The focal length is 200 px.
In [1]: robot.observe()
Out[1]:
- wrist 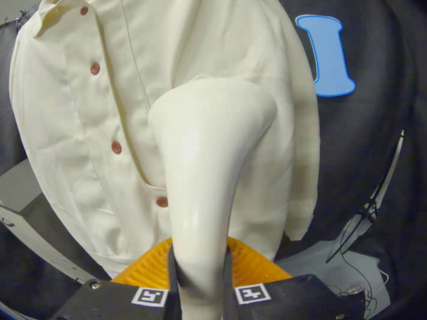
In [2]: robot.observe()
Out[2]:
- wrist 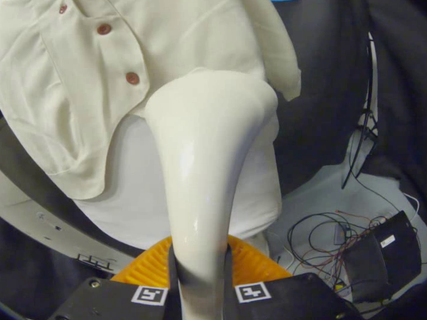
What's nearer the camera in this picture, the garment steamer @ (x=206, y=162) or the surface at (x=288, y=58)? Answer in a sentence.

The garment steamer @ (x=206, y=162) sits closer.

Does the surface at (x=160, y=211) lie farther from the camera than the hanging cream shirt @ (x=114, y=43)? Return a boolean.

true

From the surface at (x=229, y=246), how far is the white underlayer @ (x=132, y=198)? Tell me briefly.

Around 22.4 centimeters.

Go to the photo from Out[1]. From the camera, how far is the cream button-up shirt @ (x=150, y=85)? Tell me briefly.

Looks like 16.1 centimeters.

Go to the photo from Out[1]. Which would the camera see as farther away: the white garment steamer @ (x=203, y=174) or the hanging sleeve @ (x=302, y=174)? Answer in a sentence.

The hanging sleeve lies farther out.

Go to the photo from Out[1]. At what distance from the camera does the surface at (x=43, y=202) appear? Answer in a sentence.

The surface at (x=43, y=202) sits about 25.9 centimeters away.

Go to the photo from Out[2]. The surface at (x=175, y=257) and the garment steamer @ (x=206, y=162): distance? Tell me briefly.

Roughly 7.2 centimeters in a straight line.

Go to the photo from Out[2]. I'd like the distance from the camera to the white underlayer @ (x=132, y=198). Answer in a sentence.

The white underlayer @ (x=132, y=198) sits about 29.2 centimeters away.

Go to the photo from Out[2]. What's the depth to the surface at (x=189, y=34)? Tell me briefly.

Approximately 15.5 centimeters.

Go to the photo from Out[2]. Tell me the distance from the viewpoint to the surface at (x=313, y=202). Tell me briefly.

Maybe 106.2 centimeters.

